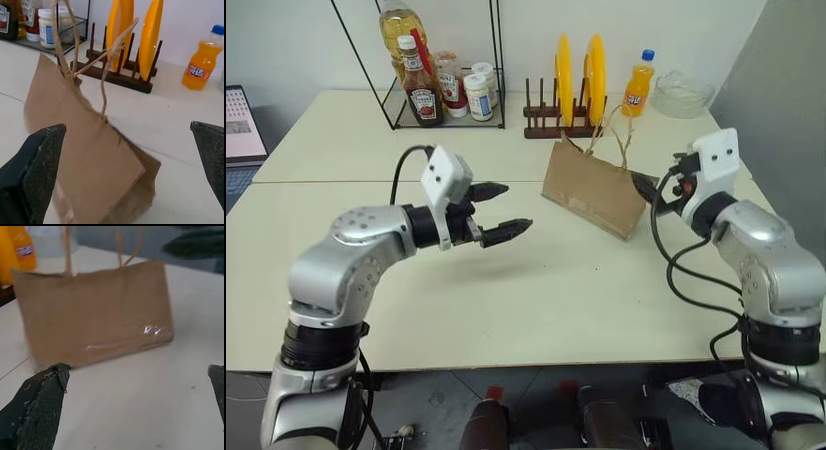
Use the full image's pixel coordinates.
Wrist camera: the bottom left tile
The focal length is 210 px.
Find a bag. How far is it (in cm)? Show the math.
Location: (96, 316)
Opposite edges: (19, 309), (165, 273)
Apparent size = sqrt((165 - 19)**2 + (309 - 273)**2) = 150 px
True size ~ 20.6 cm
Depth = focal length * true size / apparent size = 210 * 20.6 / 150 = 28.8 cm
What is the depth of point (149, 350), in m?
0.313
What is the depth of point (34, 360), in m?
0.275
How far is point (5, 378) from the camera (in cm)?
27.8
